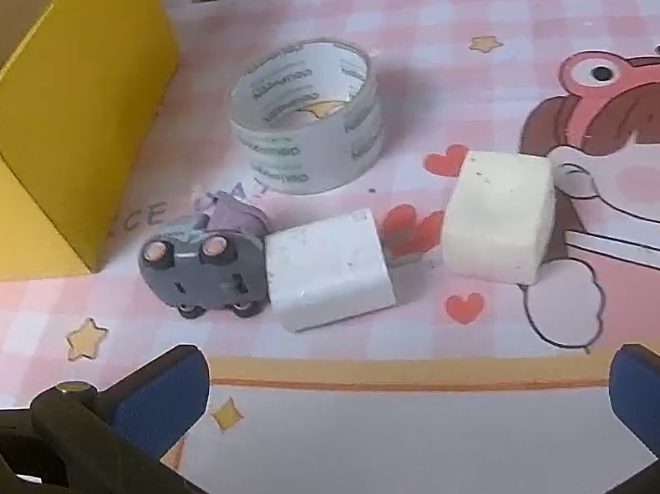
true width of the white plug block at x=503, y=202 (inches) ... 1.8
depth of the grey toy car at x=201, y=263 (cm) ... 25.6
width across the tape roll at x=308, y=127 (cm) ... 7.7
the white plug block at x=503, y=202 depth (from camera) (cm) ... 26.6
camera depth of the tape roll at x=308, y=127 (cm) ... 29.8
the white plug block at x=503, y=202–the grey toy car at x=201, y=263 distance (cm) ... 13.2
